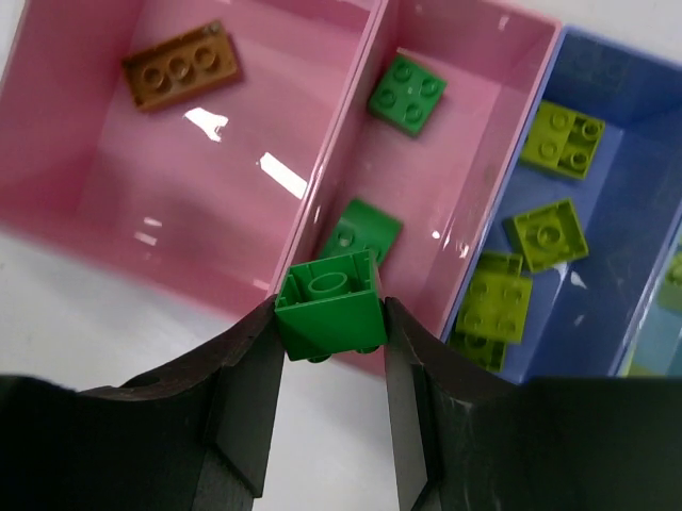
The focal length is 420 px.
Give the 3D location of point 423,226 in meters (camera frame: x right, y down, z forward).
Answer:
(0.043, -0.015, 0.244)

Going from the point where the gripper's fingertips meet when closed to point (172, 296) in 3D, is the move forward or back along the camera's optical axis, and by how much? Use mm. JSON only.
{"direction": "forward", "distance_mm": 30}

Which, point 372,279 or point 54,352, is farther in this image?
point 54,352

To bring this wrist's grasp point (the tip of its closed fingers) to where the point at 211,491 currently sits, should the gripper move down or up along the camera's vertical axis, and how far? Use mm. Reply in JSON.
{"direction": "down", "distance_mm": 23}

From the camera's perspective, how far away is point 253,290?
237 millimetres

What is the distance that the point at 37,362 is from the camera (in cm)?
26.2

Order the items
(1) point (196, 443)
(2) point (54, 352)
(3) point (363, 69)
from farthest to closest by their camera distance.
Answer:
(2) point (54, 352) → (3) point (363, 69) → (1) point (196, 443)

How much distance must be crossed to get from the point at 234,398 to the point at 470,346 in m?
0.17

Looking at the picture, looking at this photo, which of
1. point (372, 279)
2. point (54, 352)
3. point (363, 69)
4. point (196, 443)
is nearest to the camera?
point (196, 443)

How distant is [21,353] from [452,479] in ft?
1.00

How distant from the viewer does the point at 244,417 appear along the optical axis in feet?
0.29

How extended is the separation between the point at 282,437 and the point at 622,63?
0.863ft

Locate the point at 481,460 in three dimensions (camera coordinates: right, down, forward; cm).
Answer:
(1.4, 2.2, 4.5)

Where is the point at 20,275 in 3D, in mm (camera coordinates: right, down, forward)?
(-208, 14, 261)

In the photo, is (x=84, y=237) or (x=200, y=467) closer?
(x=200, y=467)

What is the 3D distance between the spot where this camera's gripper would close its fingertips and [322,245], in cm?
9.0

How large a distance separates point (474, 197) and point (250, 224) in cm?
12.9

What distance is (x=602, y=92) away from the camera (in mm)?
205

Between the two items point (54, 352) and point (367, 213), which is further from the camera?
point (54, 352)

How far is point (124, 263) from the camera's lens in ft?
0.64

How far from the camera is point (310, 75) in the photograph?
244mm

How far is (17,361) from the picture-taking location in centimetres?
26.3

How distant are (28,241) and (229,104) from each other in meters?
0.13

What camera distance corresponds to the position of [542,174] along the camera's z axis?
23.8 cm

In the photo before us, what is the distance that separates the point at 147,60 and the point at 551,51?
0.21m

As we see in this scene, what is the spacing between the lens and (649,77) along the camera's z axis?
7.09 inches

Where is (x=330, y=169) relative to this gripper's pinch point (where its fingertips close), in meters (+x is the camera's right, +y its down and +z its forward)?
(-0.003, -0.057, 0.043)
